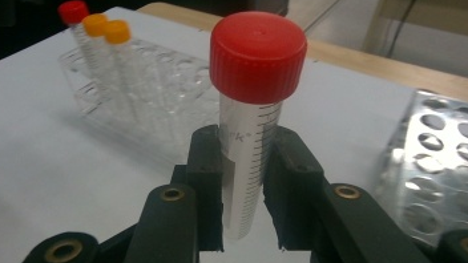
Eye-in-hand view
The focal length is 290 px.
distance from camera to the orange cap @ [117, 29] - 22.2 cm
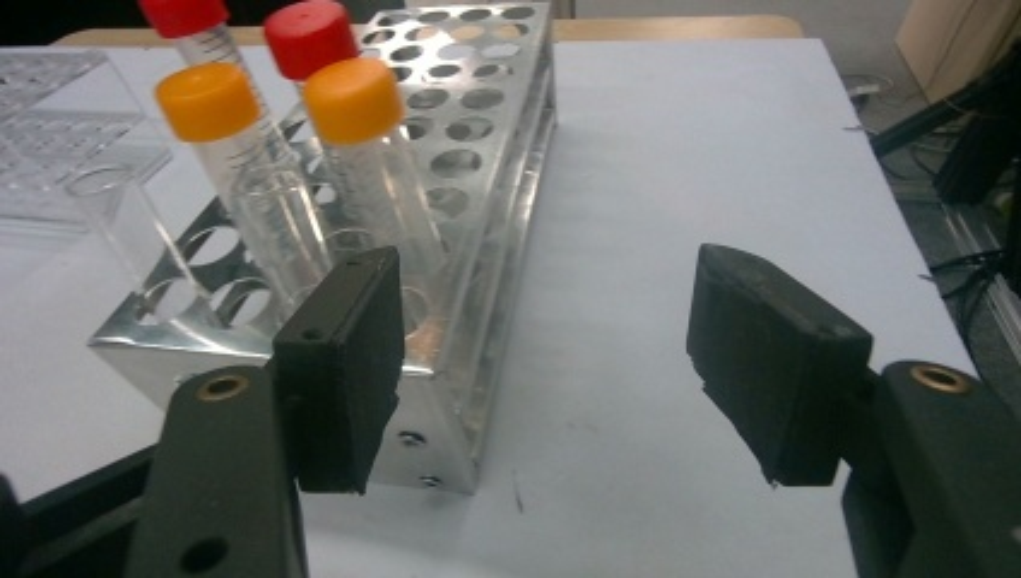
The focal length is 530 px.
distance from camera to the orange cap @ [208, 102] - 12.1 cm
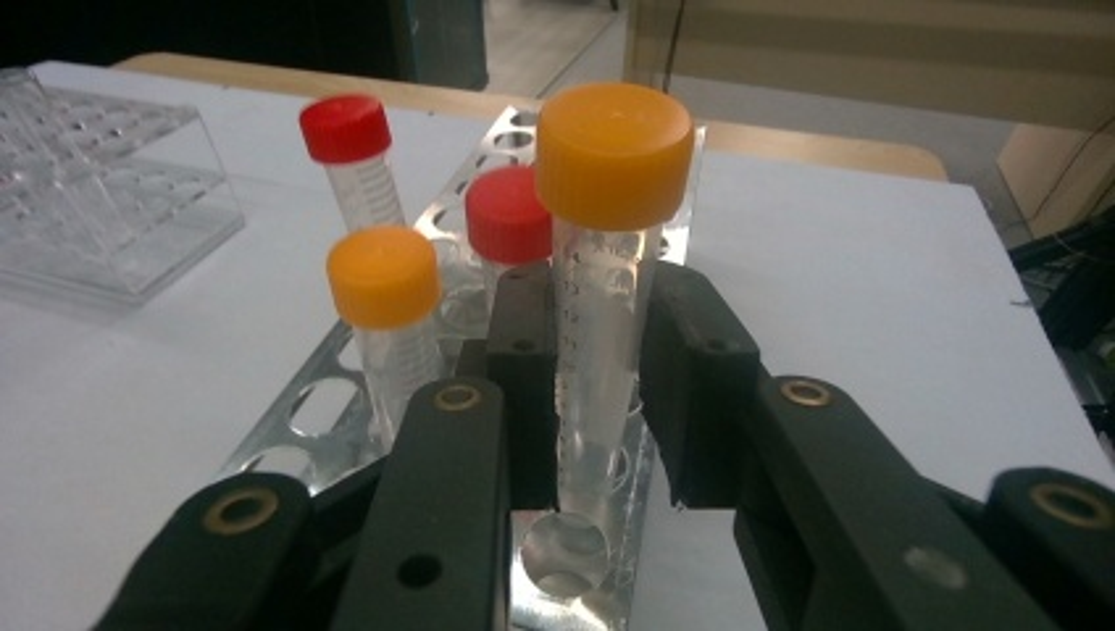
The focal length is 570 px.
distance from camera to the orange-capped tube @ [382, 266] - 10.7 cm
